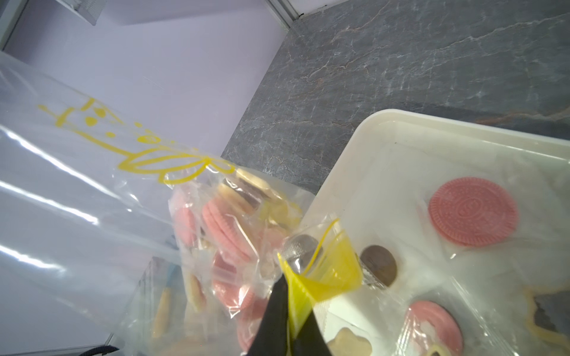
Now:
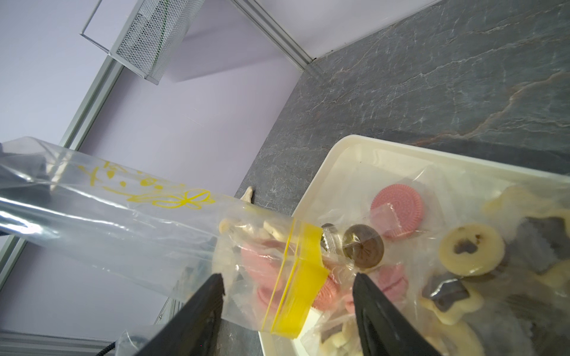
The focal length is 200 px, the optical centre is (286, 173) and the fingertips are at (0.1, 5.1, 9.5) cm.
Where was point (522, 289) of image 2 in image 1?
out of view
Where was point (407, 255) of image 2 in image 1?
[499, 272]
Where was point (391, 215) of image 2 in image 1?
[468, 216]
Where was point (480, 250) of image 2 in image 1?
out of view
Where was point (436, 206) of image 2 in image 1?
[538, 208]
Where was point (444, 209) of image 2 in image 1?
[551, 213]
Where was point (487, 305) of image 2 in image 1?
out of view
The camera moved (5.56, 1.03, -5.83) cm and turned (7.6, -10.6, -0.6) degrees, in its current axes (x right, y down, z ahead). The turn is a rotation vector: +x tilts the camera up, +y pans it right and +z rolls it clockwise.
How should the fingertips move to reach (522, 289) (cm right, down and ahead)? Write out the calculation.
In image 1: out of view, so can't triangulate
Depth ≈ 8.6 cm
Right of the camera ≈ 10.2 cm
Down from the camera ≈ 4.7 cm
Offset = (right, down, depth) − fingertips = (10.2, 4.7, 8.6) − (0.1, 5.1, 9.5) = (10.1, -0.4, -0.9) cm
Would closing now pinch that exact spot? no
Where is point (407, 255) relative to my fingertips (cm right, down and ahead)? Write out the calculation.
In image 1: (499, 272)
Lens distortion: small
Without the rotation = (499, 272) rotated by (-7.6, 10.6, 0.6) degrees = (627, 347)
Disparity in x = 627 − 407 = 220 px
Pixels from centre = 627 − 286 = 341 px
Depth = (focal length × move right − pixels from centre × move ahead) ÷ disparity = (200 × 5.56 − 341 × (-5.83)) ÷ 220 = (1112 − (-1988.03)) ÷ 220 = 3100.03 ÷ 220 = 14.1 cm
Right of the camera ≈ 8.6 cm
Down from the camera ≈ 5.5 cm
Offset = (right, down, depth) − fingertips = (8.6, 5.5, 14.1) − (0.1, 5.1, 9.5) = (8.5, 0.4, 4.6) cm
Would closing now pinch that exact spot? no
